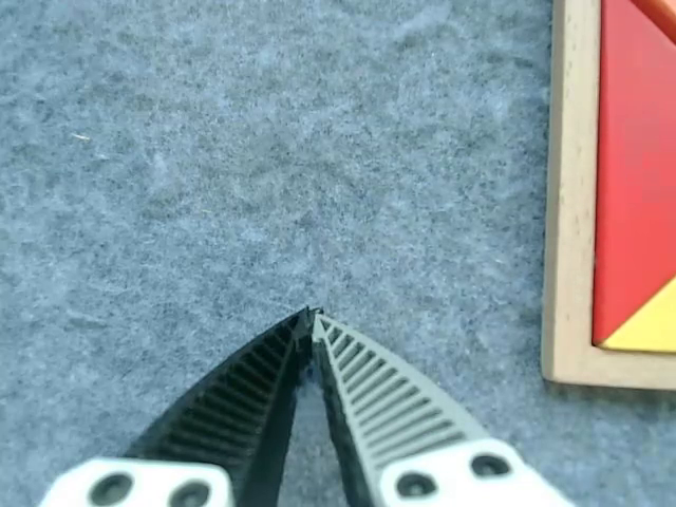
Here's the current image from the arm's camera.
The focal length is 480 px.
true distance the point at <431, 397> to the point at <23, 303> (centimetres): 11.9
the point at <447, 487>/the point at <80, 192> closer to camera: point at <447, 487>
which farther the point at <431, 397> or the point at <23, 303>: point at <23, 303>
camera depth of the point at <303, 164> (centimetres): 13.6
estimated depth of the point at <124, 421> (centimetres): 13.4
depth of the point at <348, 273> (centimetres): 13.4
